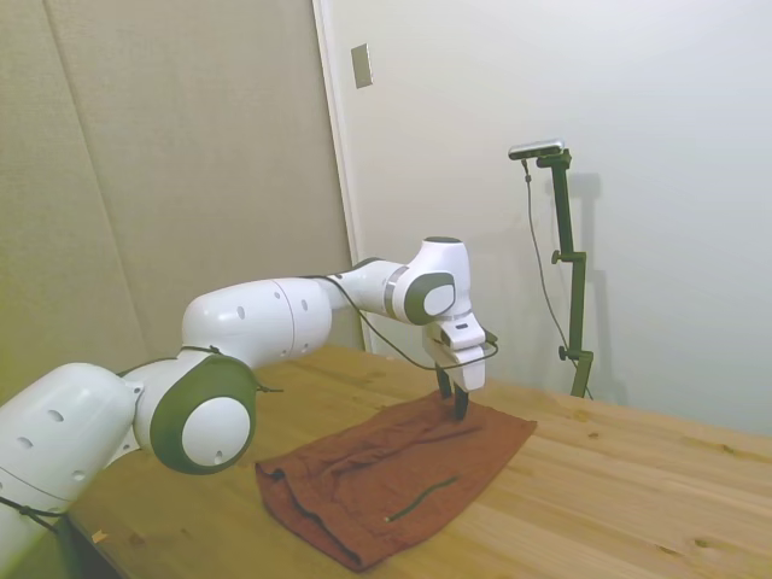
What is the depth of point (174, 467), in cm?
44.8
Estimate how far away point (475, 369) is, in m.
0.798
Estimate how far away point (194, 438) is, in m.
0.449
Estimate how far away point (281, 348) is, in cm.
56.6
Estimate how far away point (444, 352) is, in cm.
87.3
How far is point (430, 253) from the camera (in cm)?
78.0
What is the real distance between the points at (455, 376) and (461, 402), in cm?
6.5
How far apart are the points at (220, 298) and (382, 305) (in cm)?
30.2
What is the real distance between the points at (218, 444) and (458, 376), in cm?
46.7
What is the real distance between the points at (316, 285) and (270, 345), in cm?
10.9
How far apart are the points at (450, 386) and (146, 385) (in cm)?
59.4
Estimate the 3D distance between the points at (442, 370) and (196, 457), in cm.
56.3
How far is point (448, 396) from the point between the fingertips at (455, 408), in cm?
3.2
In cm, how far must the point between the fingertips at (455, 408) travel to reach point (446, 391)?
3.7
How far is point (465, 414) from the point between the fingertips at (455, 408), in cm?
4.0
